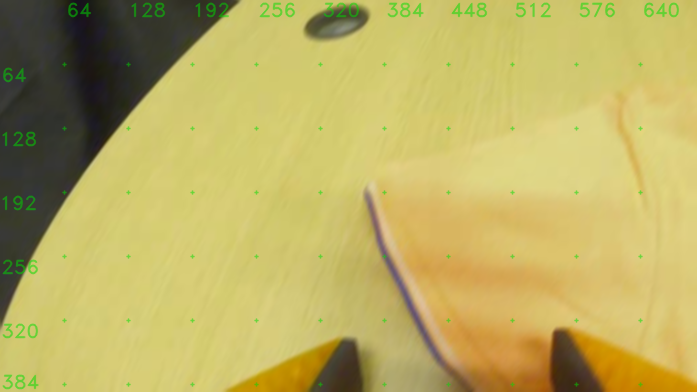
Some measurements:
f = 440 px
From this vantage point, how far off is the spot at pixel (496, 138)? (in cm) It's roughly 22.6 cm from the lens.
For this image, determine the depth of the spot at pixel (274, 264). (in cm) Looks like 20.9 cm.
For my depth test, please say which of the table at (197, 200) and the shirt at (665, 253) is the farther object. That would be the table.
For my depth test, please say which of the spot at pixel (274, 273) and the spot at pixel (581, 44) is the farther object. The spot at pixel (581, 44) is the farther one.
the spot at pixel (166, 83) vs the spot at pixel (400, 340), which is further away The spot at pixel (166, 83), I'd say.
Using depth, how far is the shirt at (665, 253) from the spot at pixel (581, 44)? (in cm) My estimate is 19.6 cm.
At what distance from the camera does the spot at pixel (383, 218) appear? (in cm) It's 20.9 cm away.
